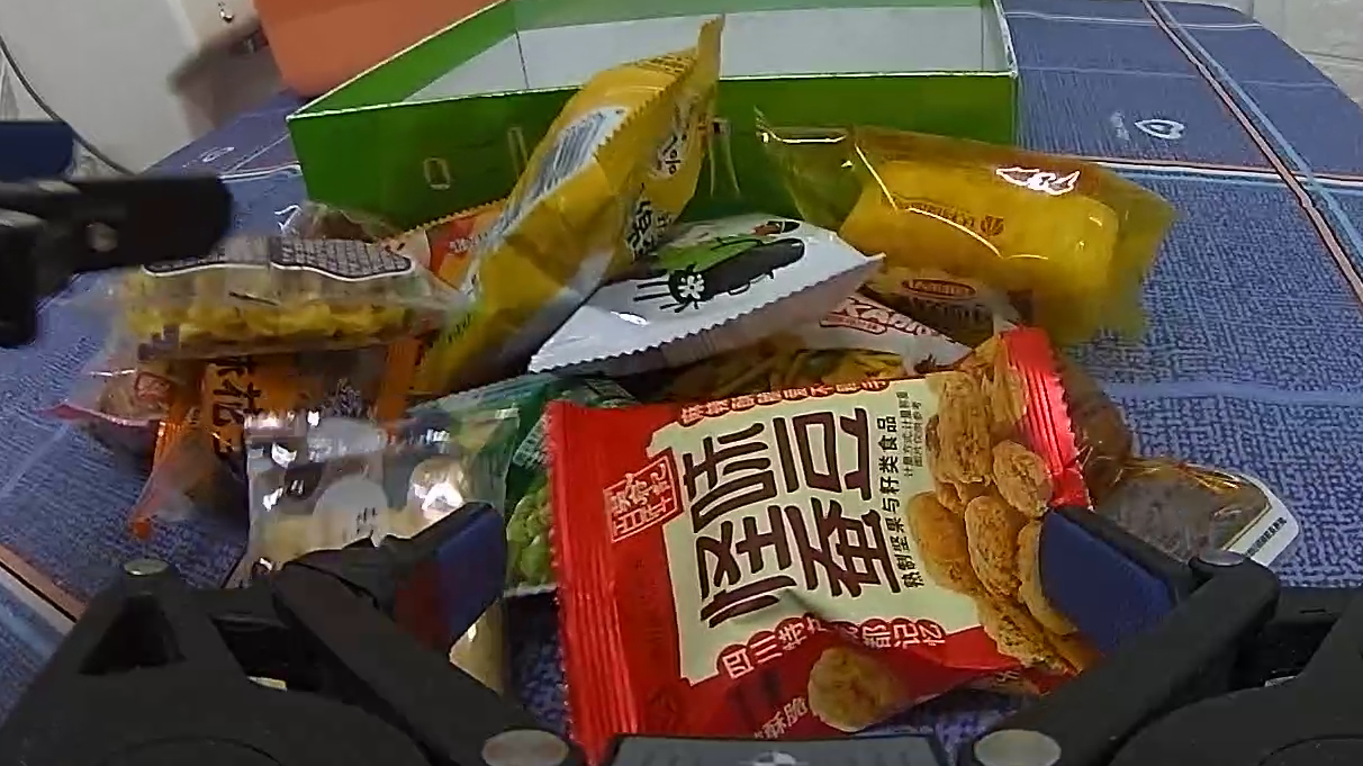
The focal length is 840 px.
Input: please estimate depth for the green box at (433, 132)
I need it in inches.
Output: 11.1 inches
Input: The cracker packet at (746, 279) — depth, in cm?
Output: 19.1 centimetres
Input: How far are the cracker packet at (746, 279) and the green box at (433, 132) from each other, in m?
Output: 0.159 metres
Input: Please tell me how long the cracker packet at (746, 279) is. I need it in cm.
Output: 7.0 centimetres
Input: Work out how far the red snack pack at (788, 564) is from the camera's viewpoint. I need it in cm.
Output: 13.6 centimetres
